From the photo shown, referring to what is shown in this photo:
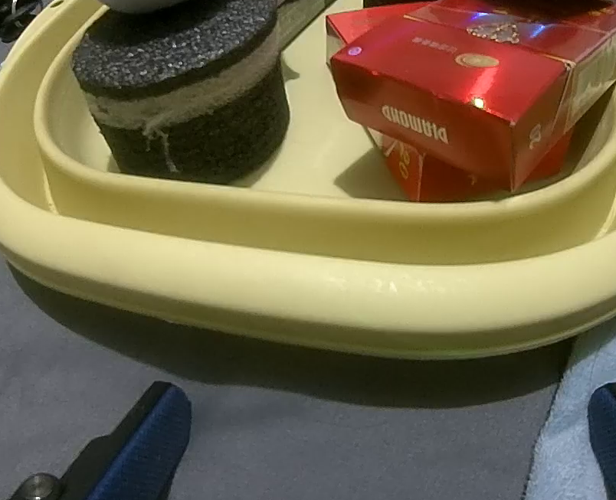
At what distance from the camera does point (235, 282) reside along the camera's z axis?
0.09m

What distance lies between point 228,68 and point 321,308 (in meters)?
0.07

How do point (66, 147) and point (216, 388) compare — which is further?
point (66, 147)

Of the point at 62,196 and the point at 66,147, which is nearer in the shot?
the point at 62,196

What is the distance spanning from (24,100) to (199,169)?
0.273 ft

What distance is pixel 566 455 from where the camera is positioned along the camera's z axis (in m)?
0.10

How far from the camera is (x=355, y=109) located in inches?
4.93

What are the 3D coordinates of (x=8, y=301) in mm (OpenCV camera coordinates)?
(-103, 17, 138)

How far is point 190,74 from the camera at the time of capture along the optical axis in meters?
0.12

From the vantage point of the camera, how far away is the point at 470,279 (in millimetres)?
84

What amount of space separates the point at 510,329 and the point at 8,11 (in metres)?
0.33

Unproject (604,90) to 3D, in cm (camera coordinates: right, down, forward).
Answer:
(9.2, -5.2, 12.5)

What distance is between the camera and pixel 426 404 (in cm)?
11.1

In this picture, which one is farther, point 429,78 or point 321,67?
point 321,67

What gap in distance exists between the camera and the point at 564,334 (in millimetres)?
90

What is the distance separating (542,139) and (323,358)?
7.9 centimetres

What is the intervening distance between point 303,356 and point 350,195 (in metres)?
0.05

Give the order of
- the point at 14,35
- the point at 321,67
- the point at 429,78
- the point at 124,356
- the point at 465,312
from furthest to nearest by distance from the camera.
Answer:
the point at 14,35
the point at 321,67
the point at 124,356
the point at 429,78
the point at 465,312

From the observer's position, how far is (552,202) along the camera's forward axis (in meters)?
0.10

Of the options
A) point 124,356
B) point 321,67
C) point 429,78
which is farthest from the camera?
point 321,67

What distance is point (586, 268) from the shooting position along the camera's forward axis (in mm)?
84

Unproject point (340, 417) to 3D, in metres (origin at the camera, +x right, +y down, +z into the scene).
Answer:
(0.007, 0.041, 0.112)

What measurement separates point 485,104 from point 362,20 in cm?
8.2
